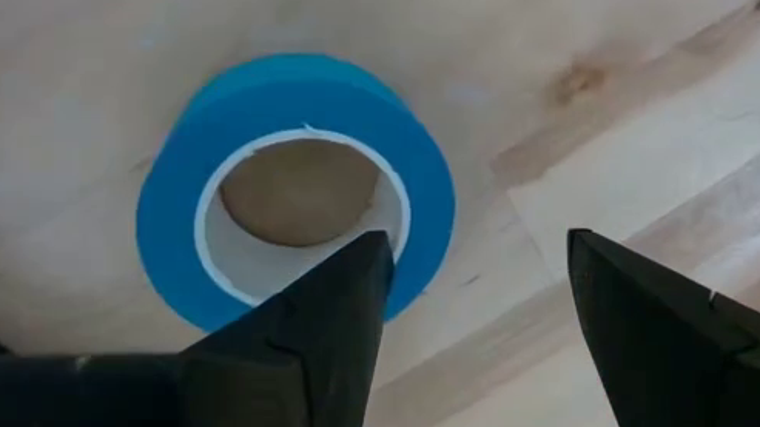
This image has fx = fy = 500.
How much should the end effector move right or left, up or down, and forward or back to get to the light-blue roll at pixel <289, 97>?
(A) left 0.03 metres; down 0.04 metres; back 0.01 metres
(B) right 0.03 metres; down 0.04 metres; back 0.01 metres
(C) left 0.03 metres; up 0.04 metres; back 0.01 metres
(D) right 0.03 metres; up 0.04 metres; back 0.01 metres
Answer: (C) left 0.03 metres; up 0.04 metres; back 0.01 metres
